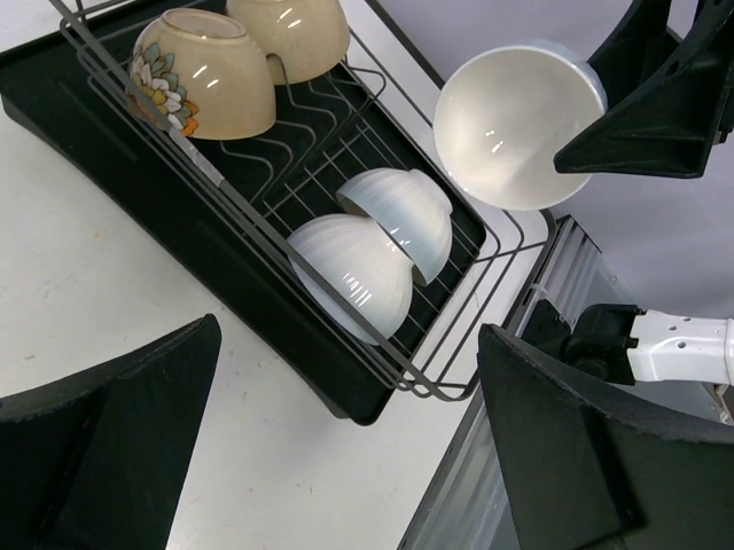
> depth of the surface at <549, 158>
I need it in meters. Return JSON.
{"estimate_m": 0.308}
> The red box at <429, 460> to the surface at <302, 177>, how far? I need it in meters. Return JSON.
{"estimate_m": null}
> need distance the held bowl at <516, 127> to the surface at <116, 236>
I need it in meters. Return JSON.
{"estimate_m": 0.331}
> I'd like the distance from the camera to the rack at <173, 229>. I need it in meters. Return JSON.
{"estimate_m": 0.375}
